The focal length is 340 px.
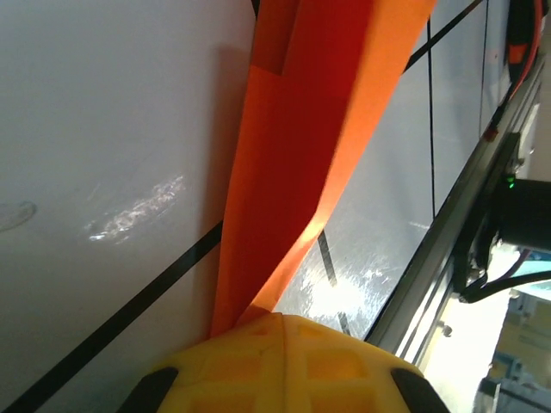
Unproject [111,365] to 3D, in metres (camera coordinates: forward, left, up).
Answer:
(0.062, 0.030, -0.029)

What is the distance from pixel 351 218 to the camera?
0.123m

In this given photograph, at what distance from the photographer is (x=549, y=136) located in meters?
0.539

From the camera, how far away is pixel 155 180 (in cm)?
6.2

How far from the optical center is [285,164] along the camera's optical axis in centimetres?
7.5

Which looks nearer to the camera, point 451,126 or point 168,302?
point 168,302

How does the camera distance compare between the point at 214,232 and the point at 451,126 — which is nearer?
the point at 214,232

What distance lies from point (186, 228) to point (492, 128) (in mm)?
313

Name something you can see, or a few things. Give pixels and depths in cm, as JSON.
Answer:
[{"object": "sheet", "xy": [310, 129], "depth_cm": 7.3}, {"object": "table", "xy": [104, 129], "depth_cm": 5.4}]

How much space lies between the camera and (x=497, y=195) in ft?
0.995

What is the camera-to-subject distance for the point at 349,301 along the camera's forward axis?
13.4 centimetres

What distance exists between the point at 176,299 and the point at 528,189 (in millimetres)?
330

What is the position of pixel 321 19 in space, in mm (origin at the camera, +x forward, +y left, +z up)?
(68, -10, 38)

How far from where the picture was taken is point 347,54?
68mm

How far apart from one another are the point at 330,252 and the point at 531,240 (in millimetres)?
265

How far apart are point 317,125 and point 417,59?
0.317 feet

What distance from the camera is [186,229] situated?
6.9 centimetres
